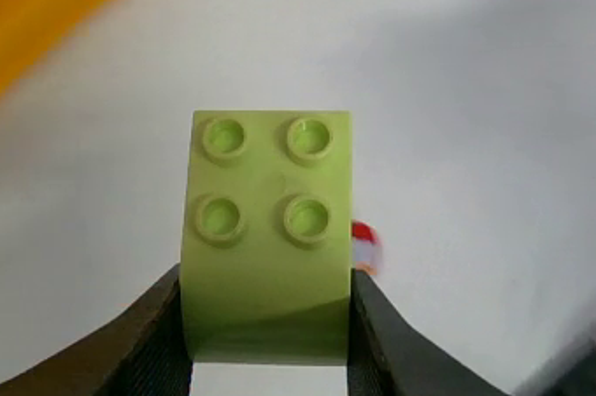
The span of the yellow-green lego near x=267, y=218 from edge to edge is 3.1 cm.
